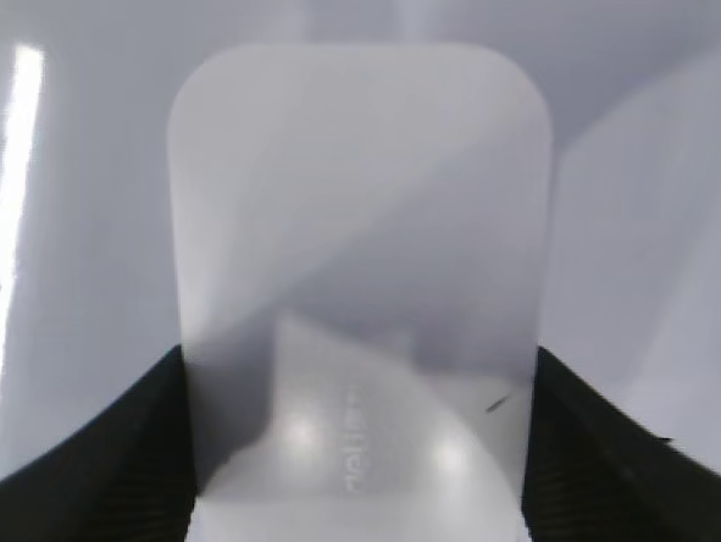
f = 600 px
Is point <393, 155> less than 0.23 m away from where the picture was taken? (yes/no) Answer: Yes
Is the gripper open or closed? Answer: The gripper is open, with its fingers apart on either side of the white object.
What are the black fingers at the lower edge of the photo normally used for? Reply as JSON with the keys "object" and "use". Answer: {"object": "gripper fingers", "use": "grasping and holding things"}
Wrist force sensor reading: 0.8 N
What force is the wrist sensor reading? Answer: 0.8 N
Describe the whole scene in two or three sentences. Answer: A white, rounded rectangular object with faint raised lettering fills the middle of the view. Black parts are visible on either side of it near the bottom, and behind it is a smooth, pale grey surface. Shadows and bright reflections fall across the scene, and the image is rather blurry.
Compute the depth of the eraser at pixel <358, 230> in camera coordinates. Measure in m. Answer: 0.095 m
